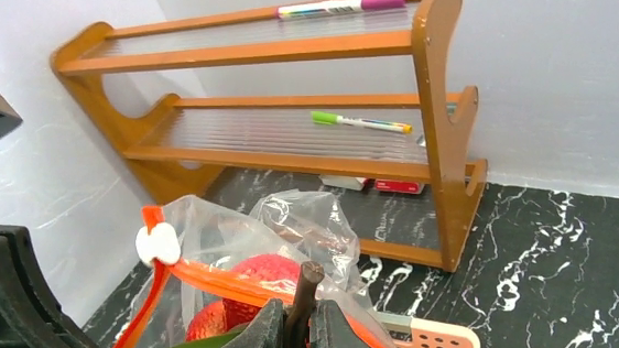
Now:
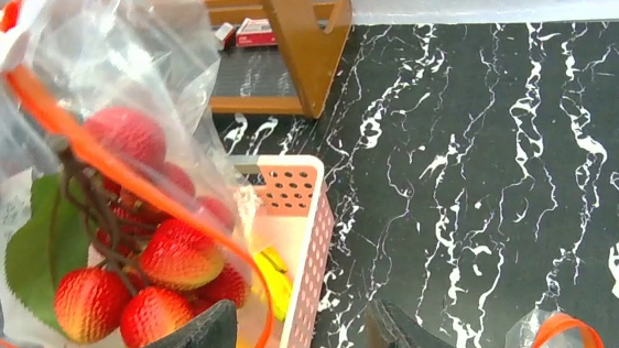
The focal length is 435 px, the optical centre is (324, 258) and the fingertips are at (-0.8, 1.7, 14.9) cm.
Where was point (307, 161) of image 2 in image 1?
[462, 333]
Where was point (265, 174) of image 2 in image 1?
[415, 335]
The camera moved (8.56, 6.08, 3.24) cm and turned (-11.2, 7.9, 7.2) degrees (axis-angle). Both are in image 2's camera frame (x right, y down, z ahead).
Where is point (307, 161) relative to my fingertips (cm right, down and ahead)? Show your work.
In image 1: (462, 333)
Lens distortion: small
Corrected for the turn = (462, 333) rotated by (11.2, -7.9, -7.2) degrees = (400, 233)
Shift in x = 400 - 307 = 93 px
Pixels from centre = 400 - 324 = 76 px
Depth = (focal length × move right - pixels from centre × move ahead) / shift = (435 × 8.56 - 76 × 3.24) / 93 = (3723.6 - 246.24) / 93 = 3477.36 / 93 = 37.4 cm
Right of the camera = (x - centre x) × depth / focal length = (307 - 324) × 37.4 / 435 = -1.5 cm
Down from the camera = (y - centre y) × depth / focal length = (161 - 258) × 37.4 / 435 = -8.3 cm
Offset = (right, down, depth) - fingertips = (-1.5, -8.3, 37.4) - (-0.8, 1.7, 14.9) = (-0.7, -10.0, 22.5) cm
Is that point where the fingertips would close? no
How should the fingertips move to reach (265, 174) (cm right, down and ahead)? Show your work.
In image 1: (415, 335)
Lens distortion: small
Corrected for the turn = (415, 335) rotated by (11.2, -7.9, -7.2) degrees = (356, 241)
Shift in x = 356 - 265 = 91 px
Pixels from centre = 356 - 324 = 32 px
Depth = (focal length × move right - pixels from centre × move ahead) / shift = (435 × 8.56 - 32 × 3.24) / 91 = (3723.6 - 103.68) / 91 = 3619.92 / 91 = 39.8 cm
Right of the camera = (x - centre x) × depth / focal length = (265 - 324) × 39.8 / 435 = -5.4 cm
Down from the camera = (y - centre y) × depth / focal length = (174 - 258) × 39.8 / 435 = -7.7 cm
Offset = (right, down, depth) - fingertips = (-5.4, -7.7, 39.8) - (-0.8, 1.7, 14.9) = (-4.6, -9.4, 24.9) cm
Is that point where the fingertips would close? no
